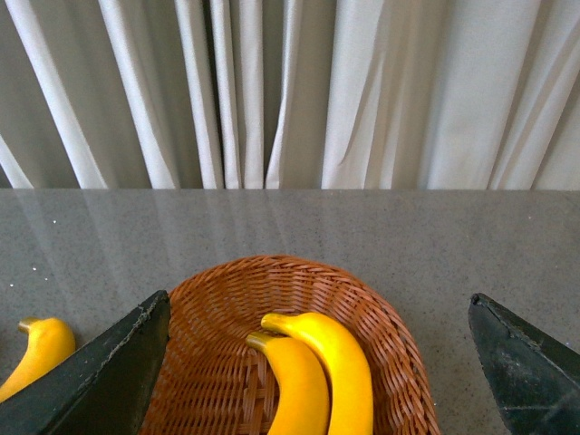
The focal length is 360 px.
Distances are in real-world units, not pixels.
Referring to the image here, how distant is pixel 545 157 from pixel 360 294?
0.471 meters

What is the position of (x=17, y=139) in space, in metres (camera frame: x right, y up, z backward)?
(-0.467, 0.141, -0.612)

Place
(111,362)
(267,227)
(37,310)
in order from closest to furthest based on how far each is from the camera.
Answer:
(111,362) < (37,310) < (267,227)

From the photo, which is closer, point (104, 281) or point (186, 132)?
point (104, 281)

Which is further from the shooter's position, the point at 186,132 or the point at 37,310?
the point at 186,132

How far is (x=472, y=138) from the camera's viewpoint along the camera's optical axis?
56.8 cm

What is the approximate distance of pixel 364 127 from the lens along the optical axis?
55.6 centimetres

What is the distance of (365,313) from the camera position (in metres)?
0.333

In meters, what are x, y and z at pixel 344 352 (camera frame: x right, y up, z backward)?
(0.045, -0.108, -0.297)

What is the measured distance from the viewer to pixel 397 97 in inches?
21.32

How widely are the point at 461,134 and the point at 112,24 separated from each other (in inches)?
21.40

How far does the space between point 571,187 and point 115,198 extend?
2.594 ft

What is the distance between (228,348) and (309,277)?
10.5cm

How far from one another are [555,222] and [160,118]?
2.115ft

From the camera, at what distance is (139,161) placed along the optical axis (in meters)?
0.665

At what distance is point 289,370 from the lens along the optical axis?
0.955ft

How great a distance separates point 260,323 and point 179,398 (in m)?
0.102

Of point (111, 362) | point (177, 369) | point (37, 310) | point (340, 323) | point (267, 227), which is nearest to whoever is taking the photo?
point (111, 362)

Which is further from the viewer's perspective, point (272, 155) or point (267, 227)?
point (272, 155)

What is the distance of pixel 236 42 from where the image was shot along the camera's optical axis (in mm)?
512

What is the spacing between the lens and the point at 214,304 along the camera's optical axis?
0.363 m

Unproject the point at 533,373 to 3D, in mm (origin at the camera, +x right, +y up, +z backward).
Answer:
(52, -33, -77)

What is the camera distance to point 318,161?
62.8cm
